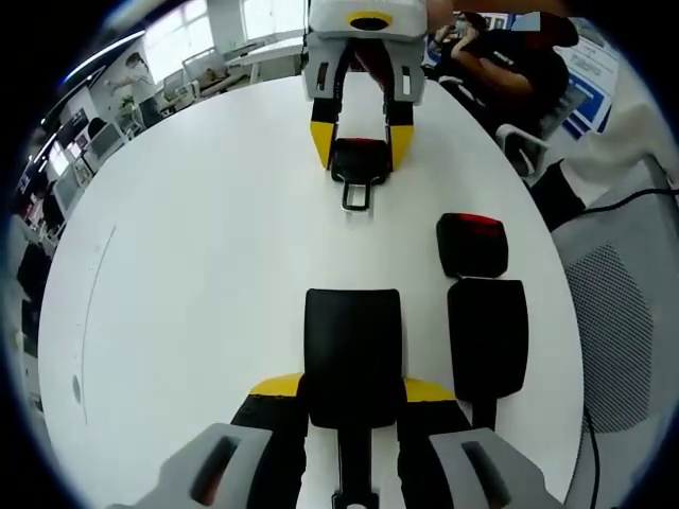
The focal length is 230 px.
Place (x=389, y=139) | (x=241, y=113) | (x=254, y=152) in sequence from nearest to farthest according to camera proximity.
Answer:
(x=389, y=139), (x=254, y=152), (x=241, y=113)

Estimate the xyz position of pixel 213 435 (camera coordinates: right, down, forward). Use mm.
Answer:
(-43, 53, 47)

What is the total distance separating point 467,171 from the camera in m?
0.205

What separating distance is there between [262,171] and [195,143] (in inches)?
7.05

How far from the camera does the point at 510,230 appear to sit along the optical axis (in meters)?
0.171

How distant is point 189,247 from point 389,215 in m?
0.177

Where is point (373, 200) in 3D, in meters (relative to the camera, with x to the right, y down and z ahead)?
(0.022, -0.057, 0.180)

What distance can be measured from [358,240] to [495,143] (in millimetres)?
287

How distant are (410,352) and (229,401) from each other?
12.2 cm

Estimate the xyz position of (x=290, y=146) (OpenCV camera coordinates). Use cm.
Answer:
(-6.4, -13.7, 21.8)

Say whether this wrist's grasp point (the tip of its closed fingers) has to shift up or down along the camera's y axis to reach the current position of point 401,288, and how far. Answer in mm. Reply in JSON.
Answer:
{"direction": "up", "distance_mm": 45}

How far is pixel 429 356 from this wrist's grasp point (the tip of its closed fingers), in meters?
0.050

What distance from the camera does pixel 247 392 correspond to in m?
0.117

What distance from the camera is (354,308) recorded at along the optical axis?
10.5 centimetres

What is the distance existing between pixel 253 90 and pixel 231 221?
39.4cm

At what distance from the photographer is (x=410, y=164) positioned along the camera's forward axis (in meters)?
0.203

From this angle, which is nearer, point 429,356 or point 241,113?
point 429,356

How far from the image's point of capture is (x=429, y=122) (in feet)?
0.824

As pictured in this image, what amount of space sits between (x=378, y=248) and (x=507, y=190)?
18.2cm

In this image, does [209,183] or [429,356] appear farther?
[209,183]

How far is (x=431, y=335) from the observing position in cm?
13.3

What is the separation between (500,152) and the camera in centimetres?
23.3

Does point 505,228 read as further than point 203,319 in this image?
Yes

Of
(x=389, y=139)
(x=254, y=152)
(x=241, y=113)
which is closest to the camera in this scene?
(x=389, y=139)

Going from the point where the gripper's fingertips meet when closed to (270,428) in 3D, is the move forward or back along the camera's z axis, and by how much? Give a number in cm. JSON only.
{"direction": "back", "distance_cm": 5.7}

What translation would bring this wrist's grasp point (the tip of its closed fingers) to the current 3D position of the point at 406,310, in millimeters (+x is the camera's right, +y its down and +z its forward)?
(35, -32, 25)

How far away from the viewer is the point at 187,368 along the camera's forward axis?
0.394ft
